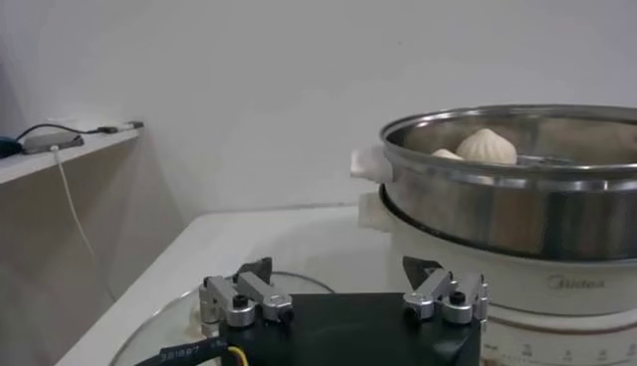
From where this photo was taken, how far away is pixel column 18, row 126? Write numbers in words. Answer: seventy-two centimetres
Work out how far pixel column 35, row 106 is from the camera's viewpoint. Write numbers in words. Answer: seventy centimetres
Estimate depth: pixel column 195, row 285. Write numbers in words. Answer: fifty centimetres
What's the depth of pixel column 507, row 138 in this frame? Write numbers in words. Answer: forty-four centimetres
